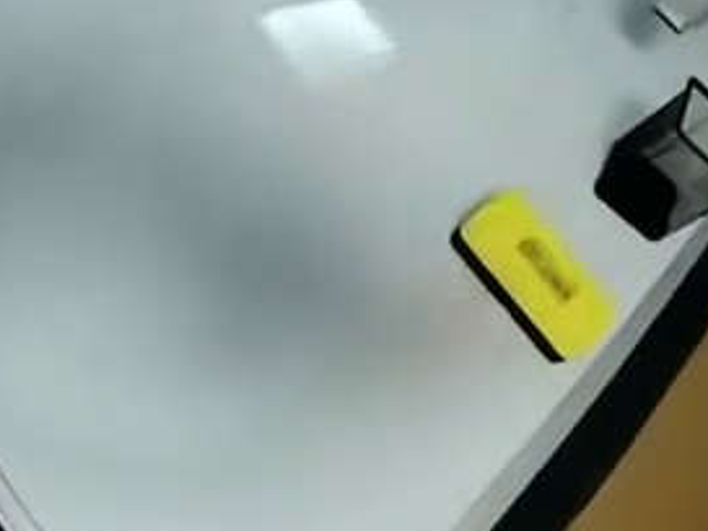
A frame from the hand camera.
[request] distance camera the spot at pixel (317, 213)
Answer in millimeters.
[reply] Its depth is about 323mm.
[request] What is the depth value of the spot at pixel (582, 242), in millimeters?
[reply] Maybe 367mm.
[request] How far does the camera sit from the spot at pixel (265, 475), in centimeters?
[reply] Estimated at 26.3cm.
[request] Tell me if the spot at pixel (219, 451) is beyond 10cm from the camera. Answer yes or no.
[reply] yes
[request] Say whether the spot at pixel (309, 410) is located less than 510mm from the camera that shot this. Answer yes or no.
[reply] yes
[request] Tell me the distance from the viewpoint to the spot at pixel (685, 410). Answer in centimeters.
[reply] The camera is 126.8cm from the spot at pixel (685, 410).
